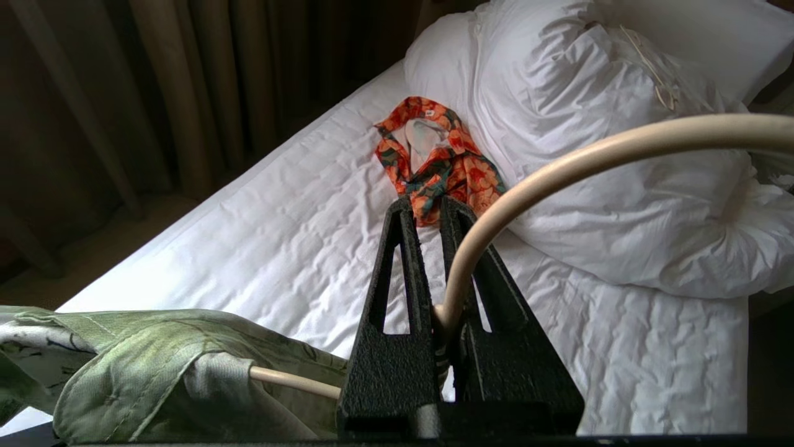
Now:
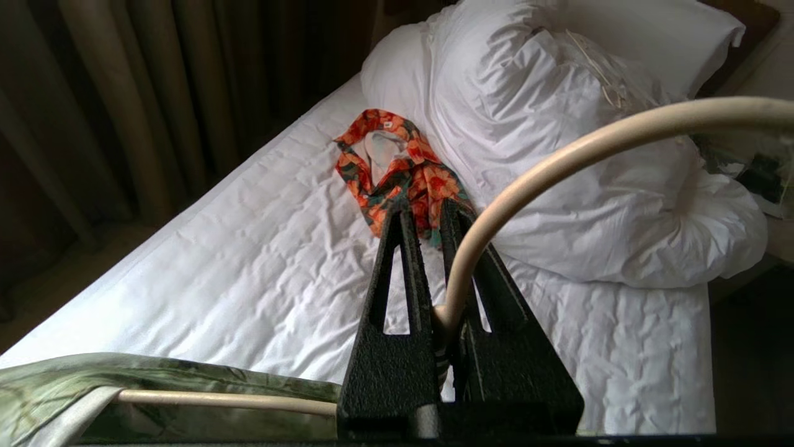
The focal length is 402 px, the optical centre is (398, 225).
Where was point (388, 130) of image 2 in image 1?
[429, 118]
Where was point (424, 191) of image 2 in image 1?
[463, 181]
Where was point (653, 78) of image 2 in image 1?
[708, 80]
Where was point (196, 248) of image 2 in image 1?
[239, 221]
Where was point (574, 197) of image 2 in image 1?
[616, 197]
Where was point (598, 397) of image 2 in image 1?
[626, 401]
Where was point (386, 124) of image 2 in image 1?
[427, 112]
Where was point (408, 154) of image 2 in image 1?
[449, 143]
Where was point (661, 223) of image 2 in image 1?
[706, 231]
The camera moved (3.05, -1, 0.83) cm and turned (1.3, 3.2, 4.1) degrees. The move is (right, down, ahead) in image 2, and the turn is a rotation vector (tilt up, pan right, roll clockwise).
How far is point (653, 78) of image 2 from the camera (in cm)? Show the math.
In image 1: (708, 80)
Lens distortion: small
Without the rotation = (708, 80) rotated by (-1.3, -3.2, -4.1) degrees = (661, 76)
Shift in x = 661 - 653 = 8 px, too small to triangulate
Depth by eye ~ 107.5 cm
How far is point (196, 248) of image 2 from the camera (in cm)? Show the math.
In image 1: (239, 221)
Lens distortion: small
Without the rotation = (239, 221) rotated by (-1.3, -3.2, -4.1) degrees = (213, 243)
Shift in x = 213 - 196 = 17 px
Pixels from centre = 213 - 398 = -185 px
Depth = (focal length * move right - pixels from centre * move ahead) / shift = (402 * 3.05 - (-185) * 0.83) / 17 = (1226.1 - (-153.55)) / 17 = 1379.65 / 17 = 81.2 cm
